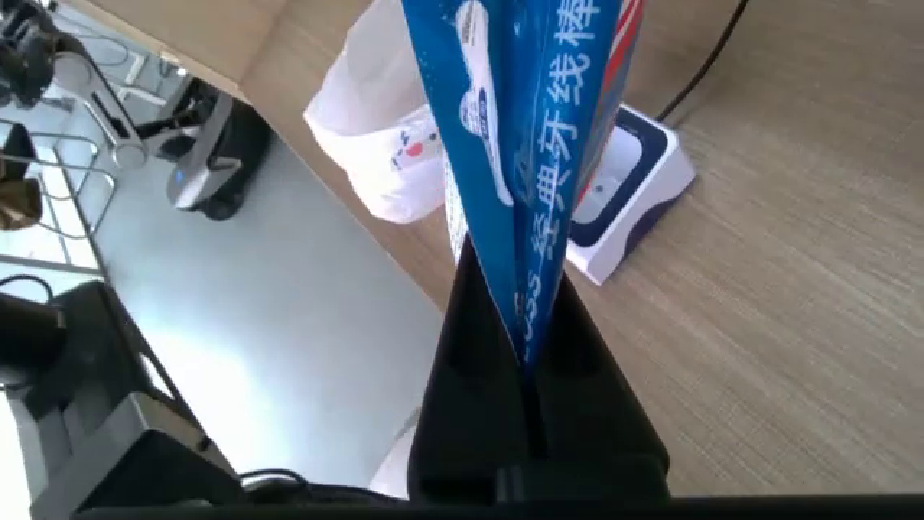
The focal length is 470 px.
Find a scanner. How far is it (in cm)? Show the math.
Position in the image: (622, 195)
Edges: (590, 278), (665, 127)
Span in the image = √((665 − 590)² + (278 − 127)²) = 169 px
Actual span ≈ 10.8 cm
Depth = focal length × actual span ÷ span in the image = 470 × 10.8 ÷ 169 = 30.0 cm
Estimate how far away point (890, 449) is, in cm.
24.6
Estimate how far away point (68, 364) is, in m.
0.477
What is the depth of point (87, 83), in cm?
151.1
